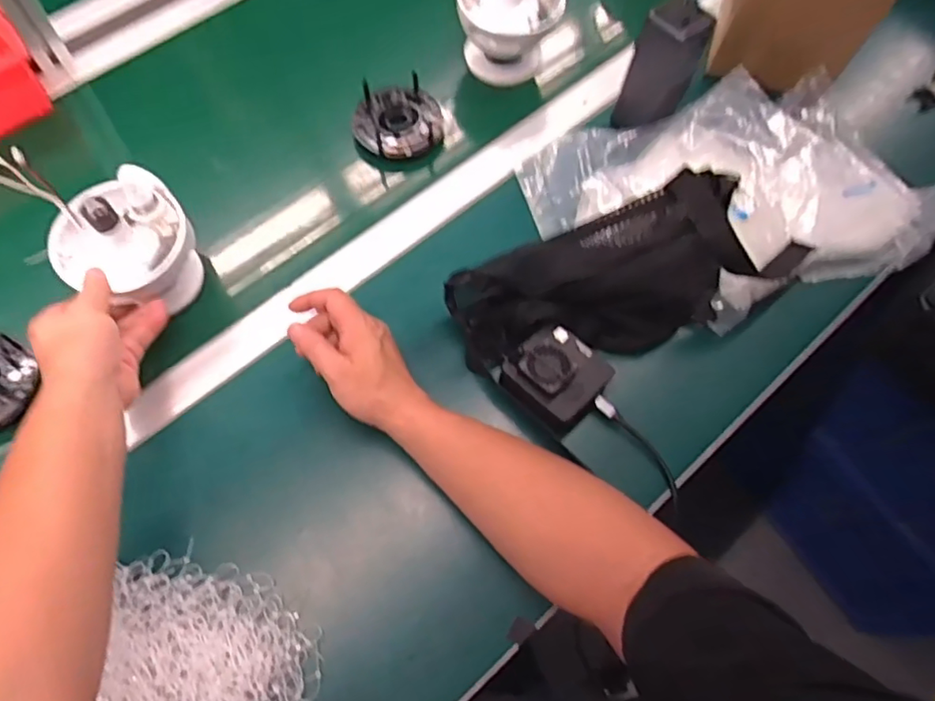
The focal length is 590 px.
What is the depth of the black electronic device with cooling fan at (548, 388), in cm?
53.2
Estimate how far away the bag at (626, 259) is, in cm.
54.0
